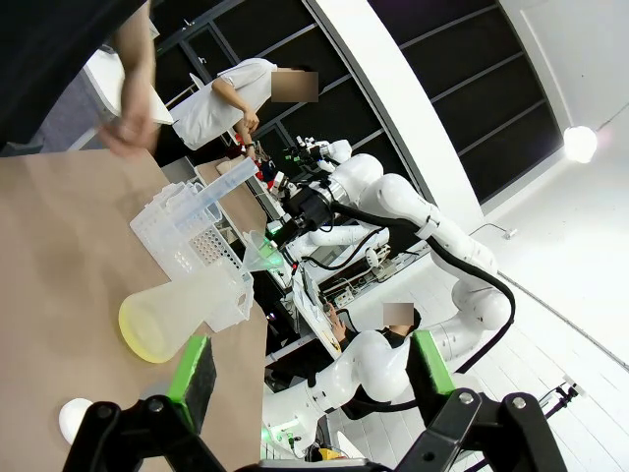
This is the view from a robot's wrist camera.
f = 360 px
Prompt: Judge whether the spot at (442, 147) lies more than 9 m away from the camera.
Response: no

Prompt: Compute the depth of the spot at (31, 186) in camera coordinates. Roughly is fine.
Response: 0.4 m

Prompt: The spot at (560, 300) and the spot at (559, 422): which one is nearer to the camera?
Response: the spot at (559, 422)

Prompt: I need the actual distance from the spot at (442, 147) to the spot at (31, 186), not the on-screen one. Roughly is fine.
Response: 4.6 m

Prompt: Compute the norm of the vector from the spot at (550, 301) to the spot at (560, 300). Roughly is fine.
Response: 0.1 m

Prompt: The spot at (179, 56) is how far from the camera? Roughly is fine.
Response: 4.0 m

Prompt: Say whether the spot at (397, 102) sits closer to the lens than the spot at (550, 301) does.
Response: no

